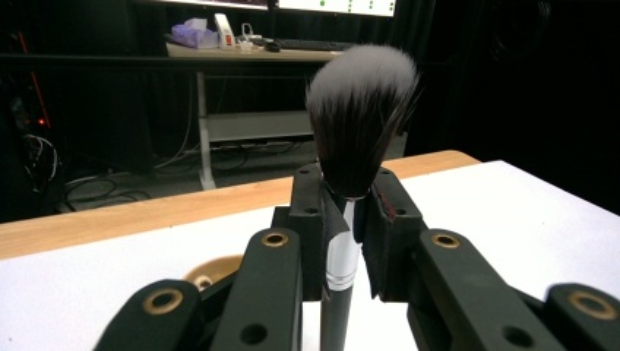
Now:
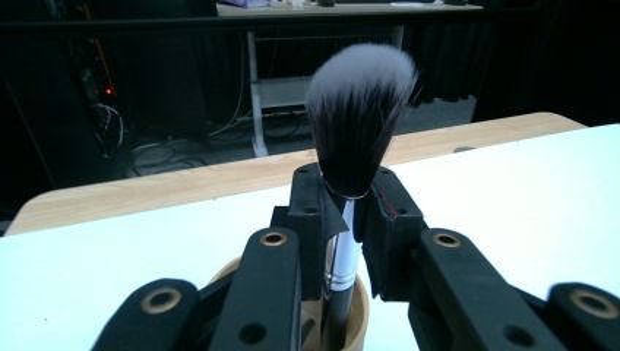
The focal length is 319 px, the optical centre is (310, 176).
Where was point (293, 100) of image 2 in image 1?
[241, 134]
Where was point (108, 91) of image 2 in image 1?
[41, 121]
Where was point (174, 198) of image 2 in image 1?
[131, 227]
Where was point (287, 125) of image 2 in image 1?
[235, 158]
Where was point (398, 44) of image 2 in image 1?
hidden
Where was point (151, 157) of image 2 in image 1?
[88, 191]
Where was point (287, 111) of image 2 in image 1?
[235, 145]
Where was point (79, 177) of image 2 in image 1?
[1, 214]
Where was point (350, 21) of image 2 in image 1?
[294, 66]
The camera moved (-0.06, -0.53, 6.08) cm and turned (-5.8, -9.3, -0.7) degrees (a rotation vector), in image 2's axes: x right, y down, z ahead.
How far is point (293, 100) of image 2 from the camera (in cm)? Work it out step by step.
In image 1: (241, 134)
Lens distortion: small
Without the rotation = (241, 134) rotated by (5.8, 9.3, 0.7) degrees = (294, 101)
Parallax in x = 294 − 293 = 1 px, too small to triangulate
Estimated depth ≈ 166.9 cm
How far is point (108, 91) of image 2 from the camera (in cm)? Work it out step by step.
In image 1: (41, 121)
Lens distortion: small
Without the rotation = (41, 121) rotated by (5.8, 9.3, 0.7) degrees = (116, 92)
Parallax in x = 116 − 108 = 8 px, too small to triangulate
Estimated depth ≈ 160.2 cm
